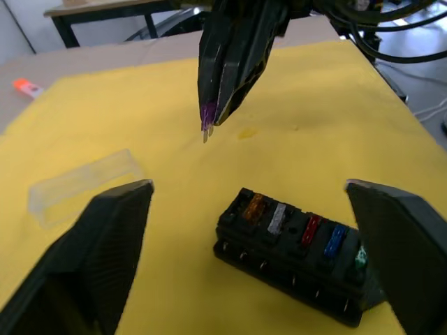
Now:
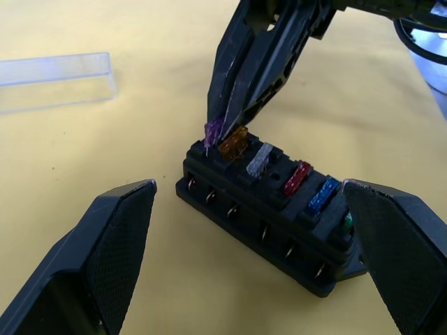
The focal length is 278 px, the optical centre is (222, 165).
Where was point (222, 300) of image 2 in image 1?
out of view
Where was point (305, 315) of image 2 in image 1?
out of view
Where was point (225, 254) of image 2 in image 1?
[266, 305]
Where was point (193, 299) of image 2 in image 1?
out of view
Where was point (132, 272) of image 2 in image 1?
on the gripper
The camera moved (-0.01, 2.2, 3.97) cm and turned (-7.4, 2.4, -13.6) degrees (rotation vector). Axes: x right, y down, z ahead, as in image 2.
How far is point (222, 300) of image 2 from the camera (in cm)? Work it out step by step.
Match in image 1: out of view, so can't triangulate
Depth: about 12.4 cm
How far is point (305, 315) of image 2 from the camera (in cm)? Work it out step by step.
Match in image 1: out of view, so can't triangulate
Depth: about 12.2 cm
